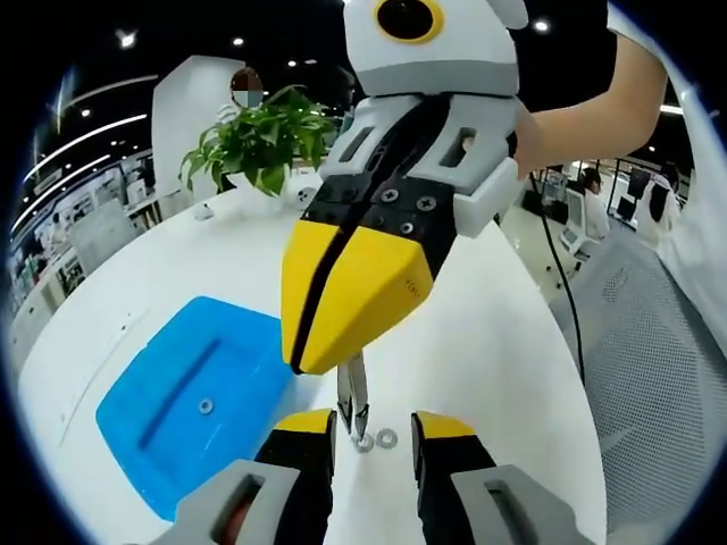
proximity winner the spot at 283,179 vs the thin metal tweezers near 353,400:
the thin metal tweezers near 353,400
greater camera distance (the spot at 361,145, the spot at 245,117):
the spot at 245,117
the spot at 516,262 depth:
0.381 m
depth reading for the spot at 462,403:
0.172 m
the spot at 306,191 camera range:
0.567 m
